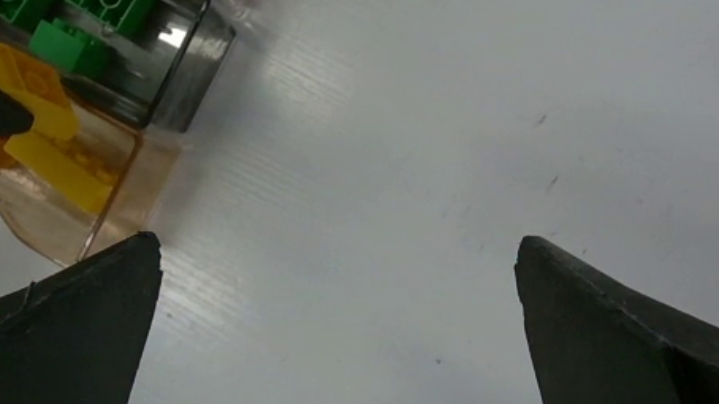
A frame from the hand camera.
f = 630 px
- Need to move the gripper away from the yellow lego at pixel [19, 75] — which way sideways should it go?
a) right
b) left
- a
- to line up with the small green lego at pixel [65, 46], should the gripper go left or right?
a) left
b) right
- a
